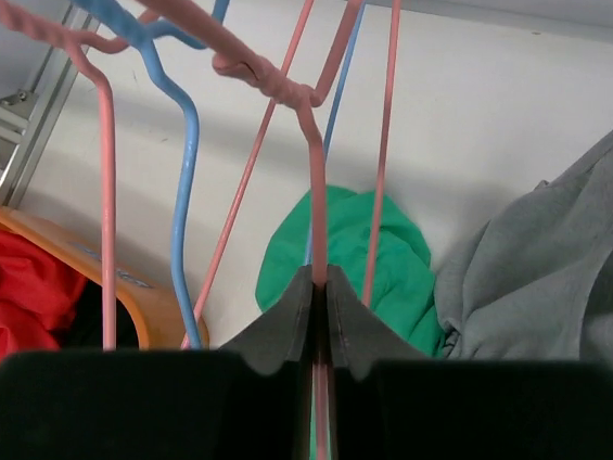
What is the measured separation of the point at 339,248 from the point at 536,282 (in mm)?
222

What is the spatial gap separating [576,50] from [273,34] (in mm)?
391

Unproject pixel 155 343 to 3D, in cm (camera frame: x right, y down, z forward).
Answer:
(-13.8, 10.4, 39.1)

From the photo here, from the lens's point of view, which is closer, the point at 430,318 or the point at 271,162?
the point at 430,318

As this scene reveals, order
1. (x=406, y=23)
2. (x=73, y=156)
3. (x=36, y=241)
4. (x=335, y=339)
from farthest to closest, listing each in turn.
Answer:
(x=73, y=156) > (x=406, y=23) > (x=36, y=241) > (x=335, y=339)

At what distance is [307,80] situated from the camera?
22.43 inches

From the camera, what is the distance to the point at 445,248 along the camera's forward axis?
0.487 meters

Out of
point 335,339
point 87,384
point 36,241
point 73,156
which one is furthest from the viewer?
point 73,156

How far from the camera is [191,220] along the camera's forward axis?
572 mm

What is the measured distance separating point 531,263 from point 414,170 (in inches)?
8.26

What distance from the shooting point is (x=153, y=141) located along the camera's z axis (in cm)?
60.9

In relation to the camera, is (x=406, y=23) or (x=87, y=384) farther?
(x=406, y=23)

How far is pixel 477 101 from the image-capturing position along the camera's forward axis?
20.07 inches

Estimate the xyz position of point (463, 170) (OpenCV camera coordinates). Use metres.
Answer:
(0.188, -0.071, 0.498)

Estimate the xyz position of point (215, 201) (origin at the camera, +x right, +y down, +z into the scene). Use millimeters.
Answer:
(-121, -38, 569)

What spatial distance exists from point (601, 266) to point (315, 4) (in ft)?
1.688

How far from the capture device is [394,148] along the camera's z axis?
1.718 ft

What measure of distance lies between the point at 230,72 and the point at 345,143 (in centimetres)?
46.4

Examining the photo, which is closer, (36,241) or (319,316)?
(319,316)

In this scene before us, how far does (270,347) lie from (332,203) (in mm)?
428

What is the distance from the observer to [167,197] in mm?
587

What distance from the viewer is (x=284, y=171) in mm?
552

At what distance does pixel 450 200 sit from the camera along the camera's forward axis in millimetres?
496
